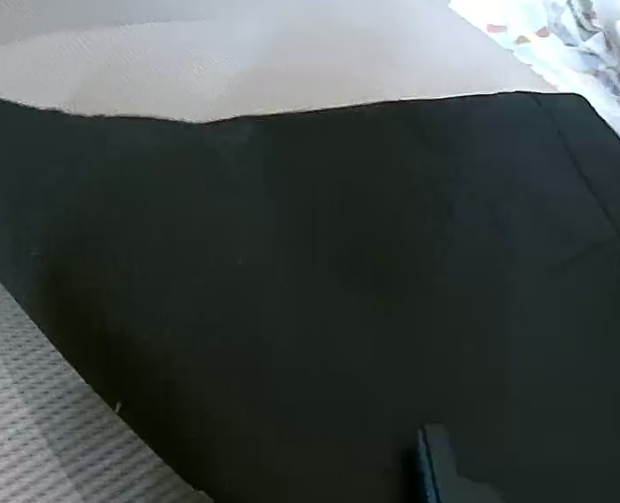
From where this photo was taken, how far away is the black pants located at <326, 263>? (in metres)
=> 0.163 m
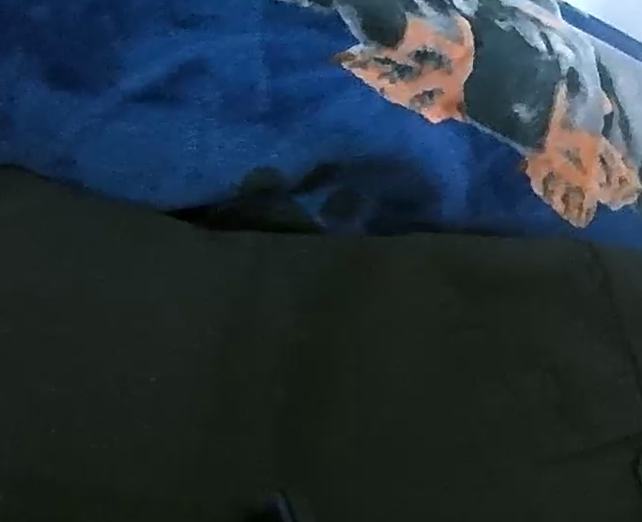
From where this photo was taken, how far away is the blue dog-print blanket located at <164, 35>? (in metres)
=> 0.196 m
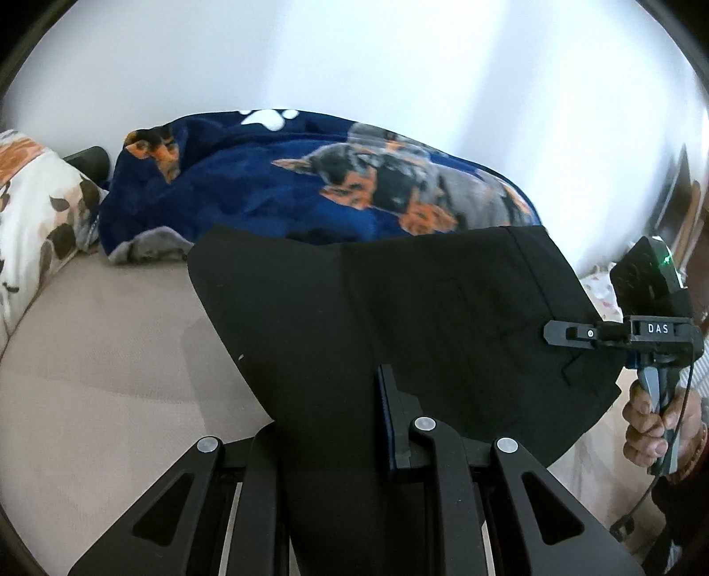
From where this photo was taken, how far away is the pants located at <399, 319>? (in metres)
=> 0.162 m
